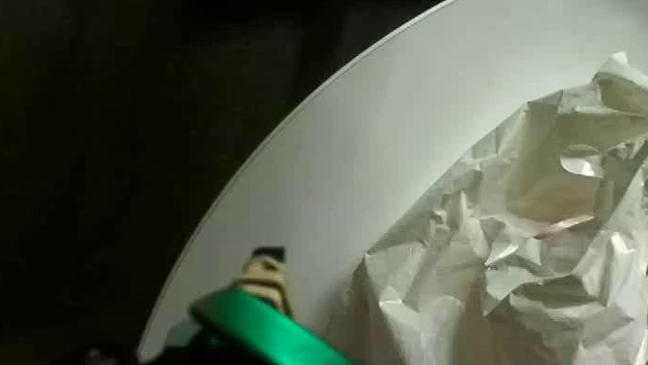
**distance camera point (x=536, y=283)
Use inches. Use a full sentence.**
The camera sees point (x=536, y=283) at a depth of 13.9 inches.

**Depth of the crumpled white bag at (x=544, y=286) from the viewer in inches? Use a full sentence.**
The crumpled white bag at (x=544, y=286) lies at roughly 13.6 inches from the camera.

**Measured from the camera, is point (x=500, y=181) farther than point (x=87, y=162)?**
no

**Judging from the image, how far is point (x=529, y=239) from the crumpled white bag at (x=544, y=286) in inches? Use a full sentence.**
A straight line from point (x=529, y=239) to the crumpled white bag at (x=544, y=286) would be 2.3 inches long.

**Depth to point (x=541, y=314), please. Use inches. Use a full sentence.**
Point (x=541, y=314) is at a depth of 13.9 inches.

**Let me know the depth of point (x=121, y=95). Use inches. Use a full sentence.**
The z-distance from the camera to point (x=121, y=95) is 67.4 inches.

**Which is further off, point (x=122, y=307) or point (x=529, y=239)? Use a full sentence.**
As for point (x=122, y=307) and point (x=529, y=239), the farther away is point (x=122, y=307).

